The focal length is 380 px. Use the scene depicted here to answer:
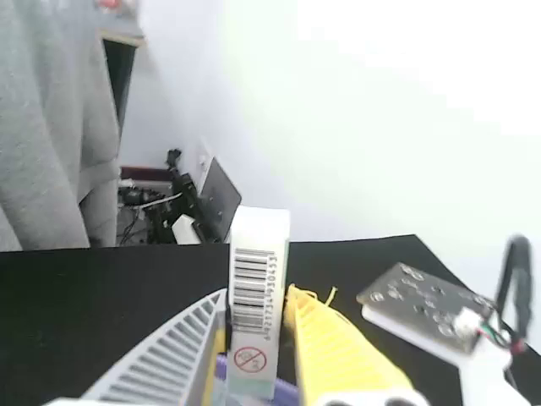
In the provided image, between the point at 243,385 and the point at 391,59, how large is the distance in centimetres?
78.6

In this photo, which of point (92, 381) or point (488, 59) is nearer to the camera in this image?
point (92, 381)

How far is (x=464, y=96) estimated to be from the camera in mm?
668

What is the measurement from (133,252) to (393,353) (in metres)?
0.332

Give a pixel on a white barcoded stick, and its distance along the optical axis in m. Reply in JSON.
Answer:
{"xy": [258, 278], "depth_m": 0.134}

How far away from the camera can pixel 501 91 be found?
61.9 centimetres

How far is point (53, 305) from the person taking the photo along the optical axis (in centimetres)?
36.5

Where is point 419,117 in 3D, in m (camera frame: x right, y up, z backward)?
(0.303, 0.155, -0.740)

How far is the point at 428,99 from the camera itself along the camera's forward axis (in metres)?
0.725

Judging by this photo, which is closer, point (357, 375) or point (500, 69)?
point (357, 375)

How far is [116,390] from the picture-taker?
0.283ft

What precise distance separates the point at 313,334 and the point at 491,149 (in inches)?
25.22

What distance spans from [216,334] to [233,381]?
3.3 cm

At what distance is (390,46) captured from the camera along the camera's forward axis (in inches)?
31.18

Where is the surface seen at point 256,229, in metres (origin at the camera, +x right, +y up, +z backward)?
(-0.002, -0.010, -0.130)

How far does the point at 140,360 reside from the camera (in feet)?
0.321

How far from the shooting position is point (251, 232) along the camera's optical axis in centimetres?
13.0

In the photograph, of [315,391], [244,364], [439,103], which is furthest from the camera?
[439,103]
